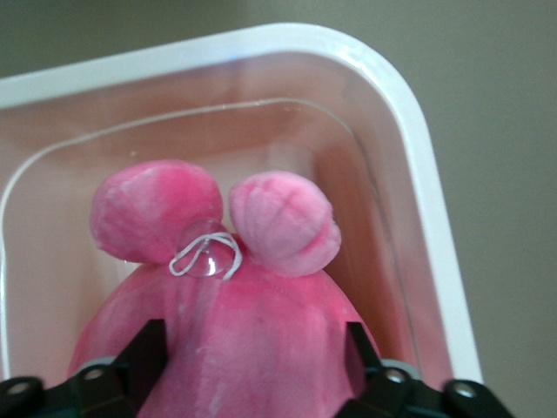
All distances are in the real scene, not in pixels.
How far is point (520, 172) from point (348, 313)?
215 millimetres

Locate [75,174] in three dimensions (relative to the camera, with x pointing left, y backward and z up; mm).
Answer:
(139, -226, 24)

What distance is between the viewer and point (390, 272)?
0.193m

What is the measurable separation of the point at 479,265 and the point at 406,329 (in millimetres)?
132

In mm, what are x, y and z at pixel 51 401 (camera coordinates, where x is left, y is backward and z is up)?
(70, -102, -59)

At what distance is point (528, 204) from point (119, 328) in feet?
1.027

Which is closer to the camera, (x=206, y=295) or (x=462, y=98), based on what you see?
(x=206, y=295)

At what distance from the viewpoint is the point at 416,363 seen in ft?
0.599

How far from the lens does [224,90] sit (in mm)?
174

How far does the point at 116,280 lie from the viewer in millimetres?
266

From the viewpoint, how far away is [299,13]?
278mm

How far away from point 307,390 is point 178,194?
108mm

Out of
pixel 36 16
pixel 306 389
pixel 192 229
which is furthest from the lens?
pixel 36 16

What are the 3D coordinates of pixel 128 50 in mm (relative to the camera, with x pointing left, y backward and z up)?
(125, -275, 131)

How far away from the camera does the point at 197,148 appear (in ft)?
0.810

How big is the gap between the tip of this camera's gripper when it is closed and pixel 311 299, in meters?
0.030

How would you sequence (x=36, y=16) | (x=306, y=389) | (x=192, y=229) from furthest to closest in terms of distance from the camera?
(x=36, y=16)
(x=192, y=229)
(x=306, y=389)

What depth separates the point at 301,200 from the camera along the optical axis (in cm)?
15.9

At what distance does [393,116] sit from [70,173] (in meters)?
0.205

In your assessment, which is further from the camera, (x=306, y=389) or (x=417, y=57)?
(x=417, y=57)

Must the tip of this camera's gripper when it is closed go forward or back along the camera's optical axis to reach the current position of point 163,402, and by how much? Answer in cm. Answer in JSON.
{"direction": "back", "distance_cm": 2.5}

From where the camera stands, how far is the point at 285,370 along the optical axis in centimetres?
14.8

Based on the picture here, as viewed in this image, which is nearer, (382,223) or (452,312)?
(452,312)

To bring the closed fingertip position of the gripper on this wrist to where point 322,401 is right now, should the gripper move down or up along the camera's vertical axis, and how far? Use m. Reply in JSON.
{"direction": "down", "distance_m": 0.024}

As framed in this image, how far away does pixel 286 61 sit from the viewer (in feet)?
0.522

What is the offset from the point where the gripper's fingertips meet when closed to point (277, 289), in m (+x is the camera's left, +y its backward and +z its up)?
(-0.009, -0.002, 0.021)

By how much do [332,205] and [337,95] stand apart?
0.348 feet
